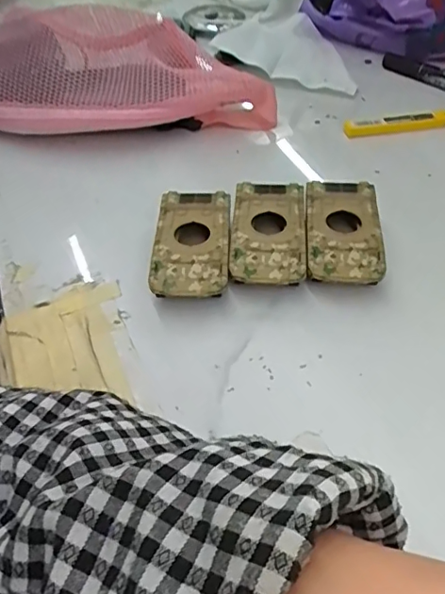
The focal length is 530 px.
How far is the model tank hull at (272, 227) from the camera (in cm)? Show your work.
Edges: (267, 184), (267, 284)
Real span ≈ 7.0 cm
Apparent span = 284 - 184 = 100 px
Distance from the camera = focal length · real span / apparent span = 530 · 7.0 / 100 = 37.1 cm
